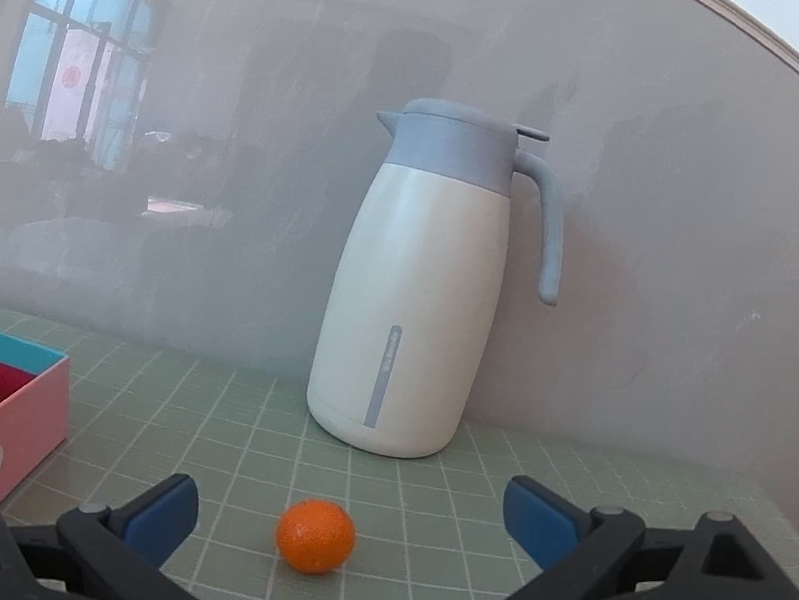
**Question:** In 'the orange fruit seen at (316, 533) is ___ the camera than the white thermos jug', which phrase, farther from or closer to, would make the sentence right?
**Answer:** Closer to

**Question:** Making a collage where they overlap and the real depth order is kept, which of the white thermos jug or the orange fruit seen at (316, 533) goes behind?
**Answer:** The white thermos jug

